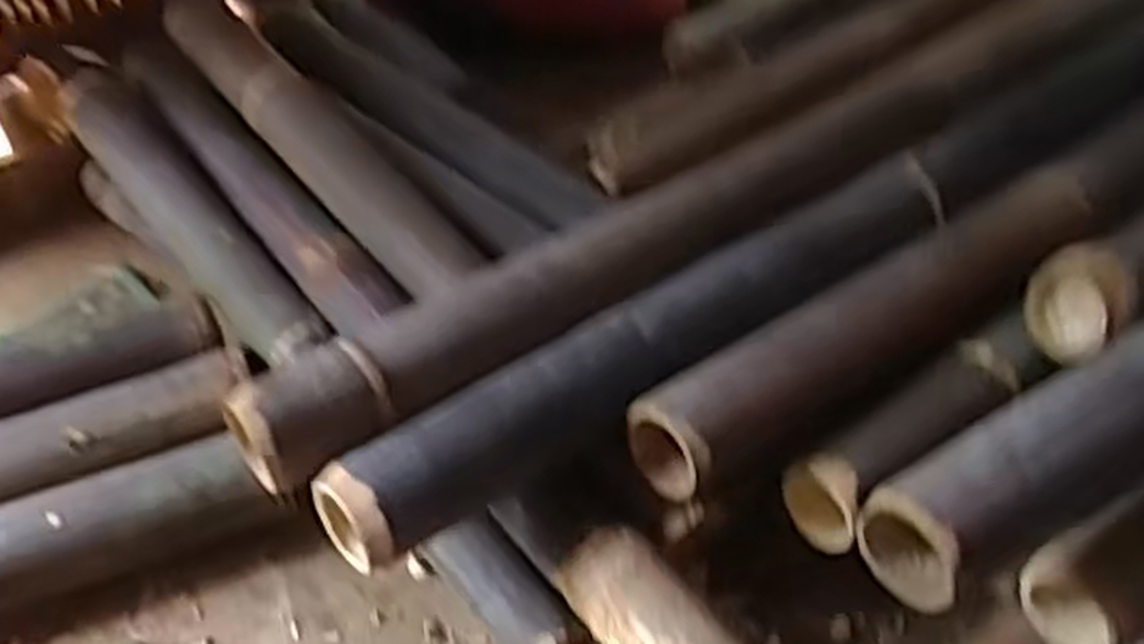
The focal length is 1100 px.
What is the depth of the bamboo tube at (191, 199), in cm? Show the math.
Edges: (74, 77), (297, 356)
True span ≈ 30.4 cm
Span in pixels = sqrt((297 - 74)^2 + (356 - 77)^2) = 357 px
Depth = focal length * true span / span in pixels = 1100 * 30.4 / 357 = 93.7 cm
